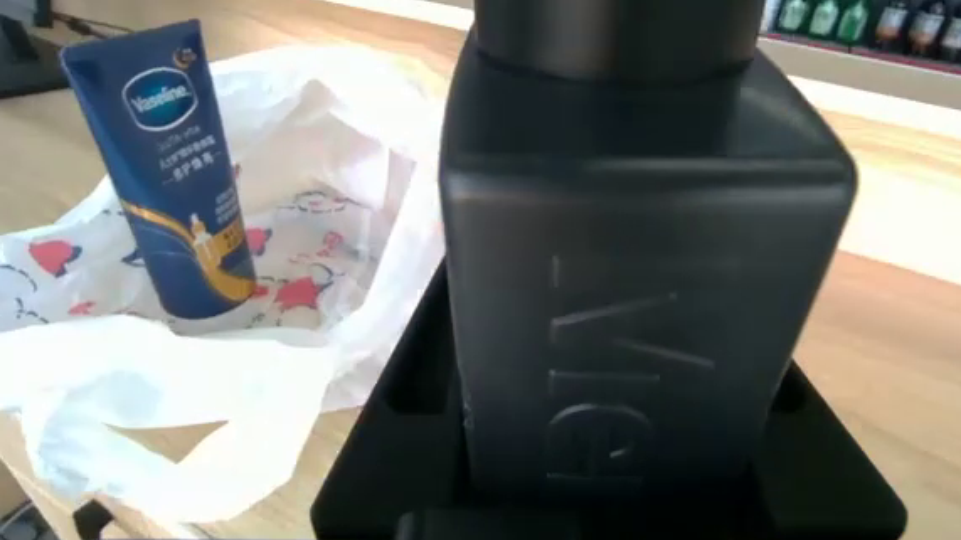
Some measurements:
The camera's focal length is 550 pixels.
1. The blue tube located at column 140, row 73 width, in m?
Around 0.06 m.
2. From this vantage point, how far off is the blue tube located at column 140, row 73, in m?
Around 0.28 m.
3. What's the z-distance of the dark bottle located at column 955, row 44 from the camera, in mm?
Around 1500 mm.
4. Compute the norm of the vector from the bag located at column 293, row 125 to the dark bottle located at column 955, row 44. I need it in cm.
Around 178 cm.
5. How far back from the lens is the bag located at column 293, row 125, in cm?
Around 46 cm.
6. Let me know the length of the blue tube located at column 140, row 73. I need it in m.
Around 0.16 m.
